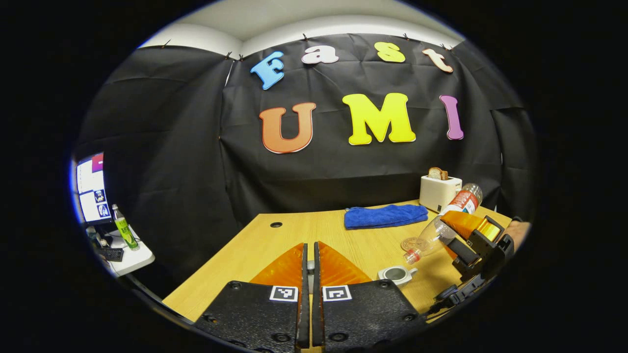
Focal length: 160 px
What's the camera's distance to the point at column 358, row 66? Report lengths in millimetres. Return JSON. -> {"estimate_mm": 630}
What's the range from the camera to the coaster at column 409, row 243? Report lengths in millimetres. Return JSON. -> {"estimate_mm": 370}
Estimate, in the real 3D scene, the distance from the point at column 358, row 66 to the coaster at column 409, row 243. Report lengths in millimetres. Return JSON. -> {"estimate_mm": 966}
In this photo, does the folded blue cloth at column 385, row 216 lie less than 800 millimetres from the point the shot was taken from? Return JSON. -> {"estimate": true}
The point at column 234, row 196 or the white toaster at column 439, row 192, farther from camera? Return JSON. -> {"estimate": "point at column 234, row 196"}
